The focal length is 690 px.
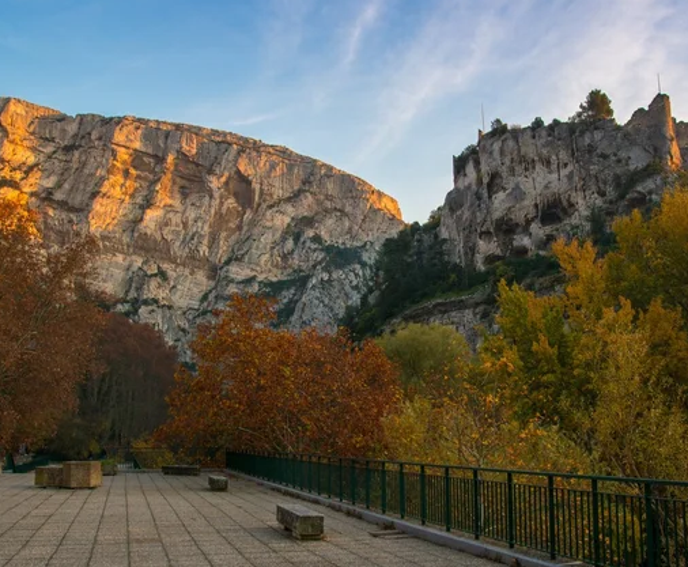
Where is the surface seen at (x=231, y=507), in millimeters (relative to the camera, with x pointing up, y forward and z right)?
(-4803, 14846, -2404)

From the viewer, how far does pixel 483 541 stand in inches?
364

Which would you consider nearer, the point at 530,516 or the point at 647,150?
the point at 530,516

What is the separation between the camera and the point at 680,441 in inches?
702

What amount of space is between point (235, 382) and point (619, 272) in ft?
56.3

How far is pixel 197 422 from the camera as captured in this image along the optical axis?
26580 millimetres

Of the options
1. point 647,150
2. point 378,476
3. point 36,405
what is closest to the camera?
point 378,476

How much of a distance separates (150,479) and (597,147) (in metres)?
69.9

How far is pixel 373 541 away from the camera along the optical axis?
10.2m

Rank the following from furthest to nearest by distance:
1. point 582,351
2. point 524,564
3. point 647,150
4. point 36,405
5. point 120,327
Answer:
point 647,150 → point 120,327 → point 36,405 → point 582,351 → point 524,564

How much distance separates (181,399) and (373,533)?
18280 mm

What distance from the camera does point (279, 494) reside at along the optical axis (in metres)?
18.8

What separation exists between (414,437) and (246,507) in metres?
4.96

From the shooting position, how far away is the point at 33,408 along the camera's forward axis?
1271 inches

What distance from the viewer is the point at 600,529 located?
7528 millimetres

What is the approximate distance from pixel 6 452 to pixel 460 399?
2543 cm

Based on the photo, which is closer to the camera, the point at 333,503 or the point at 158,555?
the point at 158,555

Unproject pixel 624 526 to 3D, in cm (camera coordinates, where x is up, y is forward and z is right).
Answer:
(-244, 705, 281)

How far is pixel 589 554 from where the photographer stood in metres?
7.69

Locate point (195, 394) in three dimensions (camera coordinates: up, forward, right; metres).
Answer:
(-4.32, 26.78, -5.77)

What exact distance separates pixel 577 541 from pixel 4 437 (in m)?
28.9

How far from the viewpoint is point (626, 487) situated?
46.0ft

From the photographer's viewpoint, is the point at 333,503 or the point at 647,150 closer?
the point at 333,503
